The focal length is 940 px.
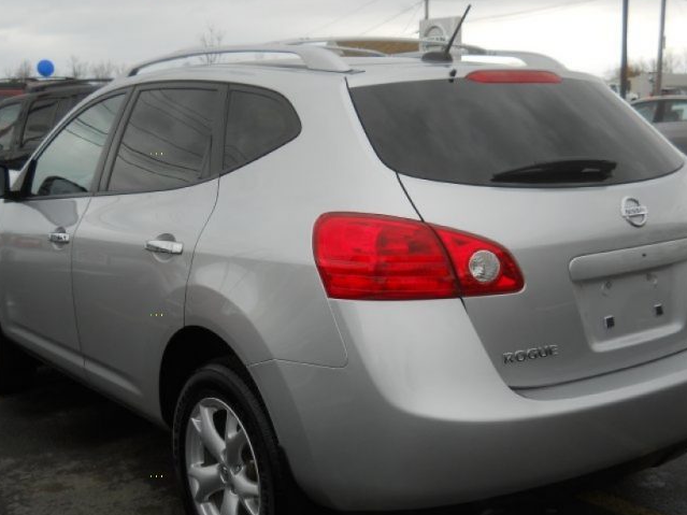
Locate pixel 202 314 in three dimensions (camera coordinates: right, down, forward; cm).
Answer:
(-46, 19, 305)

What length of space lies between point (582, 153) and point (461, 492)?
1.17m

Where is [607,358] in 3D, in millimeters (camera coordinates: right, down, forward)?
(794, 303, 2794)

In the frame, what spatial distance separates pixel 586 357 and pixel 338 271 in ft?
2.58

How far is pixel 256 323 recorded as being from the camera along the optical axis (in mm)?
2819

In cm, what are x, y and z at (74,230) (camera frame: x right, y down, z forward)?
(-114, -11, 401)

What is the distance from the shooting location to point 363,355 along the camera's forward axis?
255 cm

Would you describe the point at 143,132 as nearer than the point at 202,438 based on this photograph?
No

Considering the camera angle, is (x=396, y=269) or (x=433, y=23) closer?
(x=396, y=269)

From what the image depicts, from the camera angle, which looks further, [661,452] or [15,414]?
[15,414]

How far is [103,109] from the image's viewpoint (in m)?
4.23

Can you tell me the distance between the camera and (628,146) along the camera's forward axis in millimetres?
3176

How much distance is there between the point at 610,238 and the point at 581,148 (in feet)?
1.19

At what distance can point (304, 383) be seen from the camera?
2682 mm

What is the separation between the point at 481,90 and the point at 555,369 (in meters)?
0.96

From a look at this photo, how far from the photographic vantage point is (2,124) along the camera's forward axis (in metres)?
11.7

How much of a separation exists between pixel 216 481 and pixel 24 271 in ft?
6.25

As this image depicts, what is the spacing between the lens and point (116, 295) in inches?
143

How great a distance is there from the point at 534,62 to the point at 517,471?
5.70 ft

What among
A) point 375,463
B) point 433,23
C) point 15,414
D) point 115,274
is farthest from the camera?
point 433,23

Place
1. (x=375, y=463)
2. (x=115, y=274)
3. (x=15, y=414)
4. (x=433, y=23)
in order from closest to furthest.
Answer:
(x=375, y=463) < (x=115, y=274) < (x=15, y=414) < (x=433, y=23)

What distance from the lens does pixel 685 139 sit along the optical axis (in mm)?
18911

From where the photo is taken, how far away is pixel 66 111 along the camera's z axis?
10841mm
